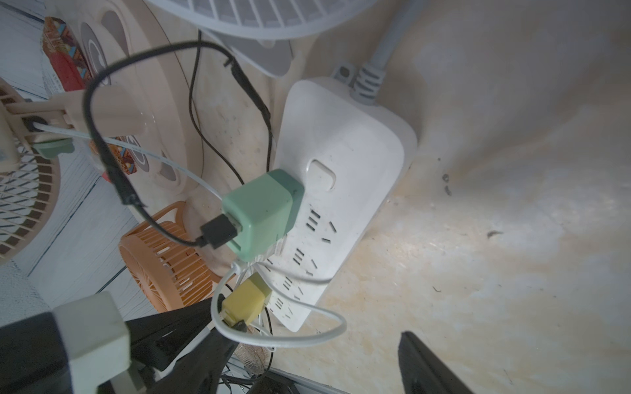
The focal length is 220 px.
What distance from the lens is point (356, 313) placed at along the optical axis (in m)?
0.210

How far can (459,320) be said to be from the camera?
14.8 centimetres

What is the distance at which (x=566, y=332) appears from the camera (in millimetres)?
113

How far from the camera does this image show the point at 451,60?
96mm

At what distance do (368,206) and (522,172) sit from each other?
68mm

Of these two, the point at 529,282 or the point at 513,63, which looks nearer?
the point at 513,63

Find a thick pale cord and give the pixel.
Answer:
(389, 38)

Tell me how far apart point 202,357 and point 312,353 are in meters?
0.268

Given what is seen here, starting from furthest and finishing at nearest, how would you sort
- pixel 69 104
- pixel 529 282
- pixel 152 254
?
pixel 152 254
pixel 69 104
pixel 529 282

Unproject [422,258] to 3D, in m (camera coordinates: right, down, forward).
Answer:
(0.072, 0.033, 0.145)

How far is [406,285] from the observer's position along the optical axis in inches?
6.40

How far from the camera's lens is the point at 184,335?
0.188 m

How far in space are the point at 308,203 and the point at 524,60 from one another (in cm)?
11.2

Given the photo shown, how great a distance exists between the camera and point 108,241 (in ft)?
2.053

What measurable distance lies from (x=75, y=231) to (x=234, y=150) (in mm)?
675

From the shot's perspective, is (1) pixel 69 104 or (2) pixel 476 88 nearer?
(2) pixel 476 88

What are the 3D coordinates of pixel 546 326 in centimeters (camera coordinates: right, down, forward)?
(12.6, 6.1, 11.8)

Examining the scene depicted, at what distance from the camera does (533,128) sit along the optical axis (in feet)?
0.294
